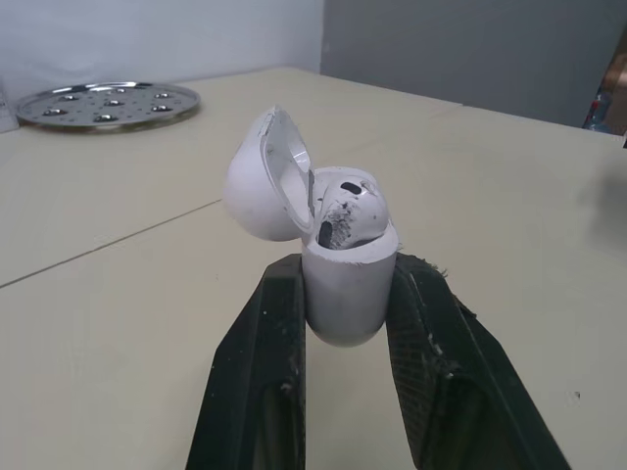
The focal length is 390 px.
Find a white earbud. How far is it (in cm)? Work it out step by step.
Location: (354, 217)
Edges: (320, 212), (388, 212)
Size in the image = 388 - 320 = 68 px
True size ≈ 1.4 cm
Depth = focal length * true size / size in the image = 390 * 1.4 / 68 = 8.0 cm
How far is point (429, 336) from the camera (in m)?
0.06
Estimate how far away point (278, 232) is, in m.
0.07
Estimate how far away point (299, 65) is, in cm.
78.7
